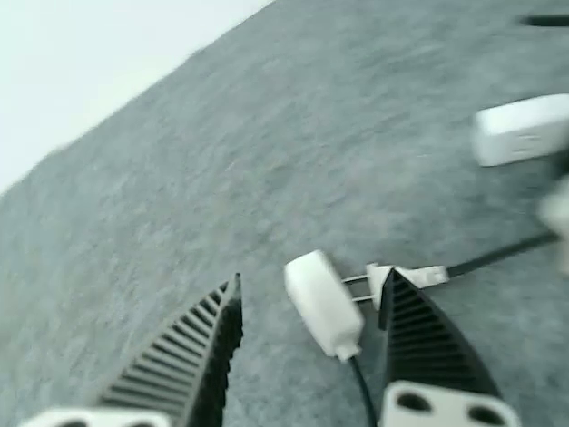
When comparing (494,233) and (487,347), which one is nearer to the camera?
(487,347)

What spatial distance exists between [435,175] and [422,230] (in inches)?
1.58

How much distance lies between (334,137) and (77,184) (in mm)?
252

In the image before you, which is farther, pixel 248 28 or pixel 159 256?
pixel 248 28

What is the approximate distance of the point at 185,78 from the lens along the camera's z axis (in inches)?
16.82

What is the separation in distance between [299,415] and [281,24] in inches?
14.26

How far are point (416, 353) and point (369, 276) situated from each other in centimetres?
13.5

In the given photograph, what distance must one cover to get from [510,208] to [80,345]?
0.941 ft

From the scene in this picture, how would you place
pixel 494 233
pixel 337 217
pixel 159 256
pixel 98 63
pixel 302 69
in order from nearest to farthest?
1. pixel 494 233
2. pixel 337 217
3. pixel 159 256
4. pixel 302 69
5. pixel 98 63

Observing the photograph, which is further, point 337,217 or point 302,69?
point 302,69

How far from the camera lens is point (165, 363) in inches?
3.47

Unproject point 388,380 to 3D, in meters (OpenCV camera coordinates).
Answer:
(0.020, 0.032, 0.079)

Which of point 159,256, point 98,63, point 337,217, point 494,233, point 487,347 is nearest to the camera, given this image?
point 487,347

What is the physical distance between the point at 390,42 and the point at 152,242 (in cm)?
25.1

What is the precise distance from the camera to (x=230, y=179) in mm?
319

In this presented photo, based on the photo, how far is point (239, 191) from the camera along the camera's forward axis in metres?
0.307

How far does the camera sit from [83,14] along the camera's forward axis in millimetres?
379

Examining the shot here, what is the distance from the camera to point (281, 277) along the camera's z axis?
0.253 metres

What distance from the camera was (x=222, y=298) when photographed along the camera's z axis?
4.33 inches

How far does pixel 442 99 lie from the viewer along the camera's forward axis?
0.937 ft

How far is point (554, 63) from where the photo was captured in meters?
0.268

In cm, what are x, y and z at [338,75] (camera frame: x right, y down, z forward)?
(4.4, -11.4, 34.0)

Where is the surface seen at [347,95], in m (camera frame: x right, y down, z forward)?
(0.049, -0.093, 0.322)
